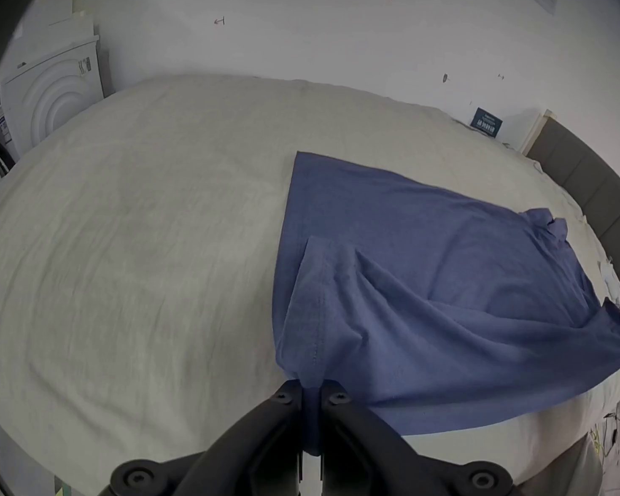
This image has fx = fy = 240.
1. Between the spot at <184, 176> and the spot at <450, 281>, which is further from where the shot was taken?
The spot at <184, 176>
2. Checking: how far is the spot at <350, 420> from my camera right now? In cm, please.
6.6 centimetres
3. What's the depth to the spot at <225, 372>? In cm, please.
14.4 centimetres
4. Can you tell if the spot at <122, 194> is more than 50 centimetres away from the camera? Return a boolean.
False
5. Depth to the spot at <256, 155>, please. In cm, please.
32.5 centimetres
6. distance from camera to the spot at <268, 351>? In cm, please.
16.0 centimetres
